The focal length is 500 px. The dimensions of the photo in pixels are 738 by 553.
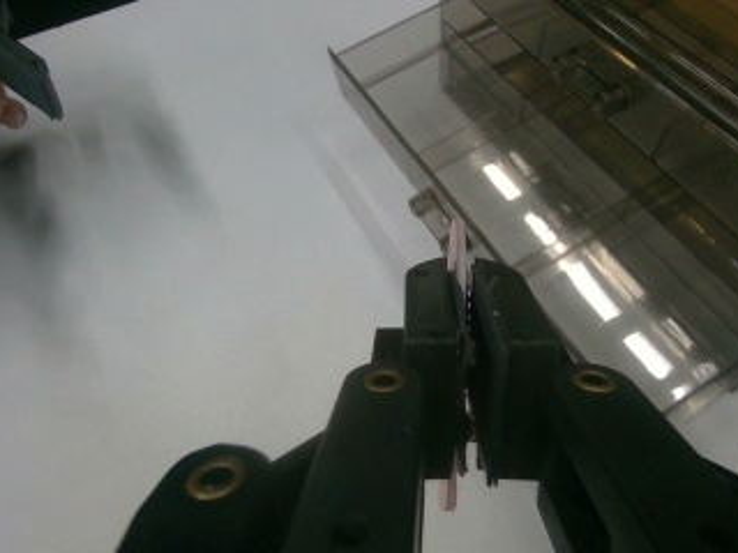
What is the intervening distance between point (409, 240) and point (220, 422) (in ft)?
0.417

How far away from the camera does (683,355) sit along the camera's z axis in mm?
215

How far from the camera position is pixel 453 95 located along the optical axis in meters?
0.314

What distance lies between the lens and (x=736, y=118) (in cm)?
15.1

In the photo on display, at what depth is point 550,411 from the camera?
69 mm

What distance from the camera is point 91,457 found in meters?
0.230

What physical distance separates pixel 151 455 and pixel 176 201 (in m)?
0.142

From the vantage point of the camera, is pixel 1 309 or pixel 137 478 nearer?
pixel 137 478

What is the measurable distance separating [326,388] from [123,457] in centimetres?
9.3

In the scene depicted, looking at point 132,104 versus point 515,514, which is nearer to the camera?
point 515,514

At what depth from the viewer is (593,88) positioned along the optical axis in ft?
0.628

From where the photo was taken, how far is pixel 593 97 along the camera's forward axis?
192 mm

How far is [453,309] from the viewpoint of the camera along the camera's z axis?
0.088 meters

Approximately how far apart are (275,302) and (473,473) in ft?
0.409

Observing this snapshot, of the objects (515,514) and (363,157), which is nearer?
(515,514)

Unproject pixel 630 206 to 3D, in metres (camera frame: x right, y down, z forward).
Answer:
(0.112, -0.030, 0.205)

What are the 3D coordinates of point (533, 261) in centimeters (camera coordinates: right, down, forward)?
(8.4, -0.8, 25.0)

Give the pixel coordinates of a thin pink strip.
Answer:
(455, 250)
